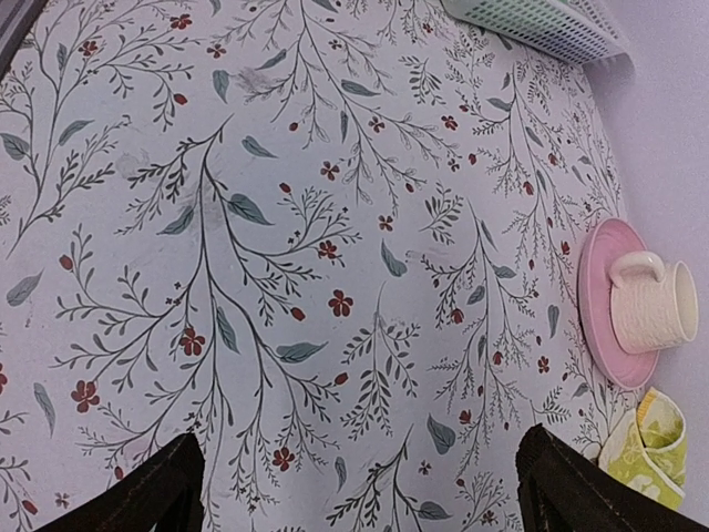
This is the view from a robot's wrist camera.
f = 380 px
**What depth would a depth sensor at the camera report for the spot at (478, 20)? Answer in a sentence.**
I'd estimate 37.8 centimetres.

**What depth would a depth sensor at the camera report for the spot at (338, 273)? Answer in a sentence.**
I'd estimate 24.5 centimetres.

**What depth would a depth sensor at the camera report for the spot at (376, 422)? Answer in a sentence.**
I'd estimate 23.2 centimetres.

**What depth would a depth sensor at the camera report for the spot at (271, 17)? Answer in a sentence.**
I'd estimate 27.2 centimetres.

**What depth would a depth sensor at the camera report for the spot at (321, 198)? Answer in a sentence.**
I'd estimate 25.3 centimetres.

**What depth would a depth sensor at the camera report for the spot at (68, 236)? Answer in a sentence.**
I'd estimate 18.0 centimetres.

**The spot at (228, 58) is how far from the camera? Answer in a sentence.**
It's 24.8 centimetres away.

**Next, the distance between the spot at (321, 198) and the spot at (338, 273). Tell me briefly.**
Around 5.2 centimetres.

